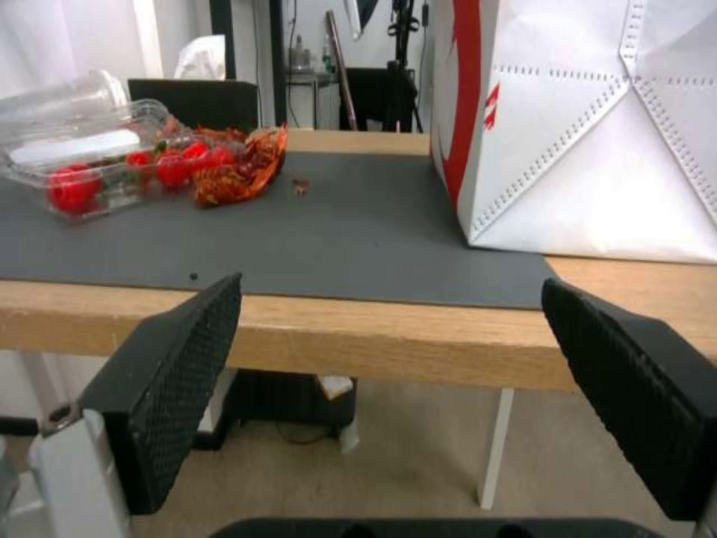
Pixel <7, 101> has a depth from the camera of 479 millimetres.
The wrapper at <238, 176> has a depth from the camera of 372 millimetres.
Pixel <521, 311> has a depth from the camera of 204 millimetres.
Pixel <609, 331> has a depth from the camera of 87 millimetres.
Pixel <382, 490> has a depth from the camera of 1025 millimetres.
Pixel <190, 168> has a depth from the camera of 391 millimetres.
